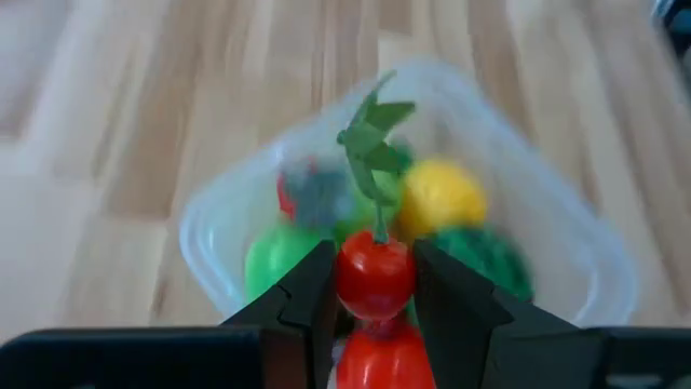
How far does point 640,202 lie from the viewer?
298mm

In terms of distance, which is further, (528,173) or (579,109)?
(579,109)

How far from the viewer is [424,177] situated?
208mm

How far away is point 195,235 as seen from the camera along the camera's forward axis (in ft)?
0.70

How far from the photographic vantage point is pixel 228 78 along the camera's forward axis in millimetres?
260

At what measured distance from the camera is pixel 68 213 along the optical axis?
0.673ft

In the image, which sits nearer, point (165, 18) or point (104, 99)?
point (104, 99)

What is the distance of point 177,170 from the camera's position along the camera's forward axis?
0.23m

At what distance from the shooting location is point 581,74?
0.34 m

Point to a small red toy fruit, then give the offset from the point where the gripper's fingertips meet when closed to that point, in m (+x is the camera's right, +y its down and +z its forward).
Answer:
(375, 273), offset (-0.003, 0.001, -0.018)

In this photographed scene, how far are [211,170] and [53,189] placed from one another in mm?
91

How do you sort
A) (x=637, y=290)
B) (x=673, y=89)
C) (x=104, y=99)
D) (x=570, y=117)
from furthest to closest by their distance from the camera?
1. (x=673, y=89)
2. (x=570, y=117)
3. (x=637, y=290)
4. (x=104, y=99)

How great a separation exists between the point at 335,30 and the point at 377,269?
26.3cm

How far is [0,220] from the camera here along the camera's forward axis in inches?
7.76

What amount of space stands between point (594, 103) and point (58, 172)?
1.435 ft

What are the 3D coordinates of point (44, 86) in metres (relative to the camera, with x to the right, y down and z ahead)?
(-0.202, -0.074, 0.230)

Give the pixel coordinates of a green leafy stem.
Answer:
[369, 142]

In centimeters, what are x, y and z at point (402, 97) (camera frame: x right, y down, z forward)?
(4.4, -8.1, 28.3)

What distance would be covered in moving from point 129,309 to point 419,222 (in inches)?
6.73
